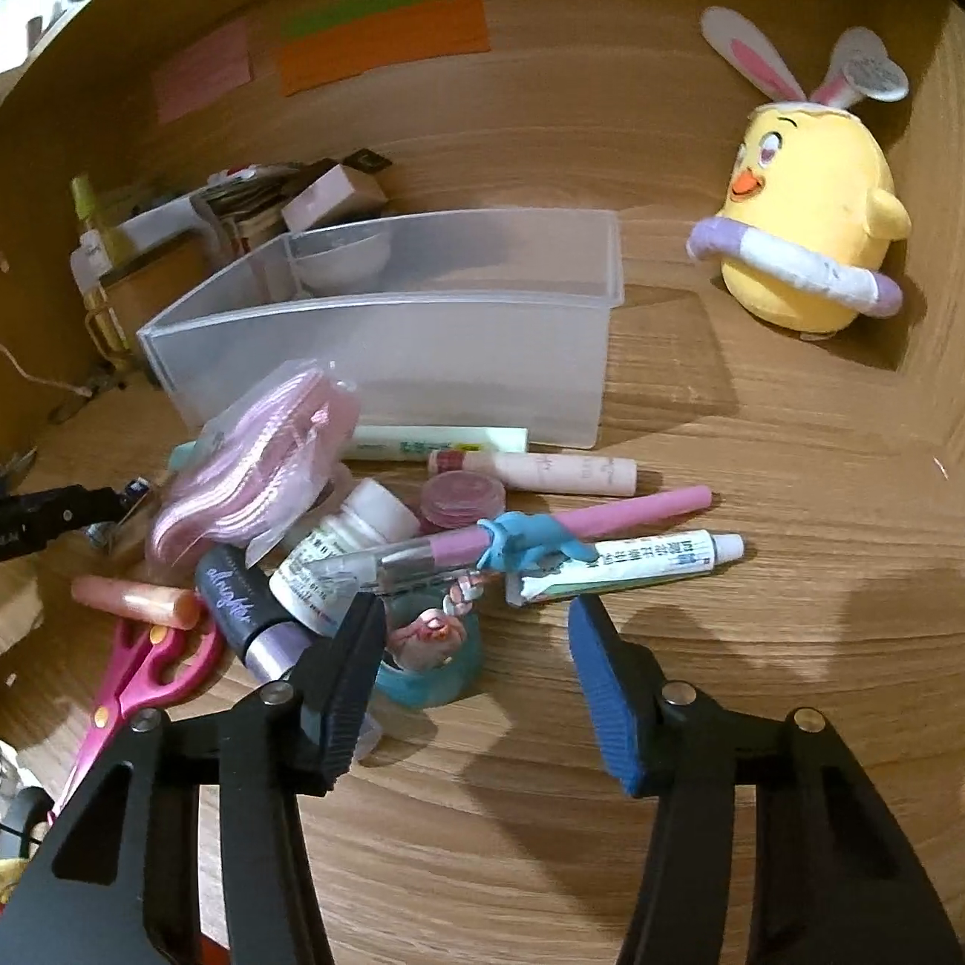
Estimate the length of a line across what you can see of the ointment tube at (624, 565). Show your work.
Real span ≈ 1.7 cm
Edges: (620, 539), (628, 589)
Span in the image = sqrt((628 - 620)^2 + (589 - 539)^2) = 51 px
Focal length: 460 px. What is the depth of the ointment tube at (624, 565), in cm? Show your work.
Distance from the camera = focal length * real span / span in the image = 460 * 1.7 / 51 = 15.3 cm
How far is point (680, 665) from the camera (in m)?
0.13
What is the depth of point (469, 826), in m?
0.10
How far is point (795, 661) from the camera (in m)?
0.12
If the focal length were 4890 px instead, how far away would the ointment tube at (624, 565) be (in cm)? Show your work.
Distance from the camera = focal length * real span / span in the image = 4890 * 1.7 / 51 = 163.0 cm
